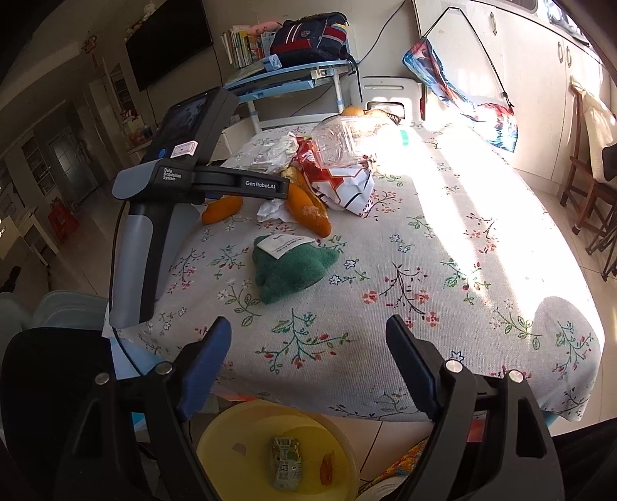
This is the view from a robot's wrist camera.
- Please compute the straight-line distance between the point at [473, 94] and the point at [295, 278]. Report lengths in millimetres. Reply in plain English.
- Roughly 1193 mm in a straight line.
- How far back from the lens is the point at [427, 199] (millimetres)? Reply in plain English.
- Its depth is about 217 mm.
- the depth at the point at [374, 368] (millimetres)? Reply in plain English.
- It's roughly 119 mm from the lens.
- closest to cam between the point at [430, 245] and the point at [295, 278]? Reply in plain English.
- The point at [295, 278], it seems.
